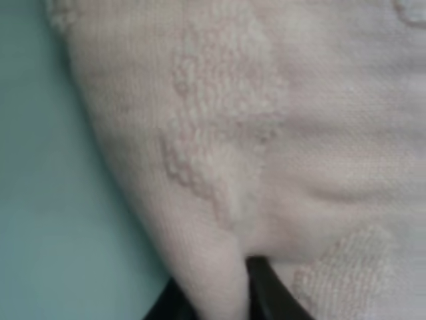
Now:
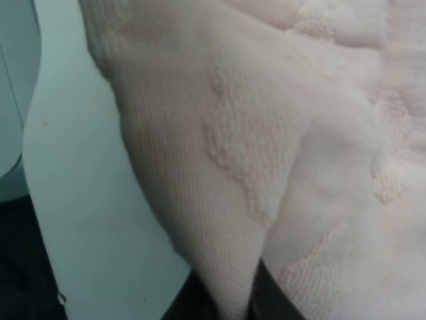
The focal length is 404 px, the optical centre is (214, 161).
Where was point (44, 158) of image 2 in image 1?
out of view
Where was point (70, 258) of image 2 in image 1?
out of view
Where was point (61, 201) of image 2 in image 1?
out of view
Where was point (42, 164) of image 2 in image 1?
out of view
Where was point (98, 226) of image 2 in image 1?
out of view
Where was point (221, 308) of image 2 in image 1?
moved
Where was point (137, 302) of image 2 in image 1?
out of view
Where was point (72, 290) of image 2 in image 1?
out of view
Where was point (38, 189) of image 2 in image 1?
out of view
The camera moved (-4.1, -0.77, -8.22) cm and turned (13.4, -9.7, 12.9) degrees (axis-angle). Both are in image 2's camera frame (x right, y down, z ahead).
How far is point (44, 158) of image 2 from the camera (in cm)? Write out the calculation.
Same point in image 1: out of view, so can't triangulate
Depth: about 19.7 cm
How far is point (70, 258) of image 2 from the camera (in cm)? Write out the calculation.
Same point in image 1: out of view, so can't triangulate
Depth: about 20.5 cm
